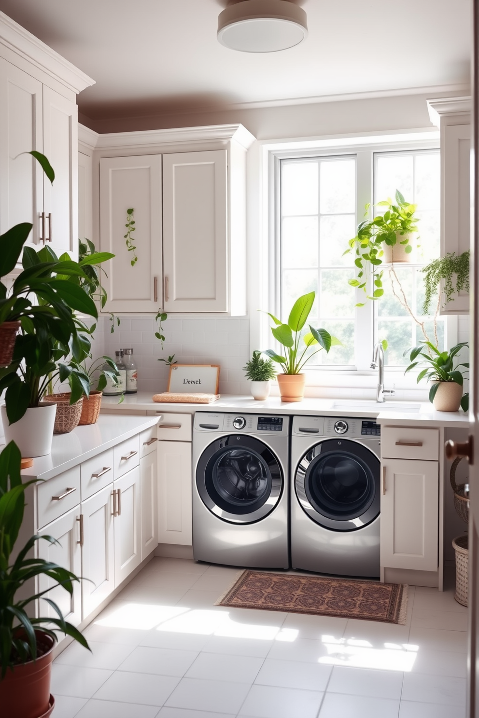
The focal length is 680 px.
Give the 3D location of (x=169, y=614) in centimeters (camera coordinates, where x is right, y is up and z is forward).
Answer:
(-34, -123, 329)

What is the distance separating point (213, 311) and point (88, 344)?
1429 mm

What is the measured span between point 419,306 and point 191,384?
1.51 metres

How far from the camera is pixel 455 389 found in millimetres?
3697

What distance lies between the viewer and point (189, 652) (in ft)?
9.55

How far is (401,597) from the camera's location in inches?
136

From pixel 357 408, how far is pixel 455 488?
0.69m

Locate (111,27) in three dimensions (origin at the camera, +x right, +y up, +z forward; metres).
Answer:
(-0.59, 1.52, 3.12)

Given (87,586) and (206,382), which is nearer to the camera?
(87,586)

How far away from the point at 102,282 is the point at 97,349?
1.85 feet

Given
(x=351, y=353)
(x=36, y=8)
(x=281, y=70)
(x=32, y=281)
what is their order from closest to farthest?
1. (x=32, y=281)
2. (x=36, y=8)
3. (x=281, y=70)
4. (x=351, y=353)

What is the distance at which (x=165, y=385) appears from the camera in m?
4.56

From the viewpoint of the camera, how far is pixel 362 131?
4152 millimetres

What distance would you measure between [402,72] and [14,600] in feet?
10.7

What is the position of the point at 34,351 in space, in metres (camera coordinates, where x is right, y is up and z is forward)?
(-0.73, 0.03, 2.43)

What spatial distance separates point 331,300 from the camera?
14.5 ft

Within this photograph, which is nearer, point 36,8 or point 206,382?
point 36,8

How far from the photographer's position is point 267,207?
448cm

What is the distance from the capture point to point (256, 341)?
4.40 meters

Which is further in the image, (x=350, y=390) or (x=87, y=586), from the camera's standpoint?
(x=350, y=390)

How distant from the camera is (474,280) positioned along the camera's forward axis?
1360 mm

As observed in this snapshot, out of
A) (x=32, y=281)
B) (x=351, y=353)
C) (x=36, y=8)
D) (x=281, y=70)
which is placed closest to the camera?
(x=32, y=281)

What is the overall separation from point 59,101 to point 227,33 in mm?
884
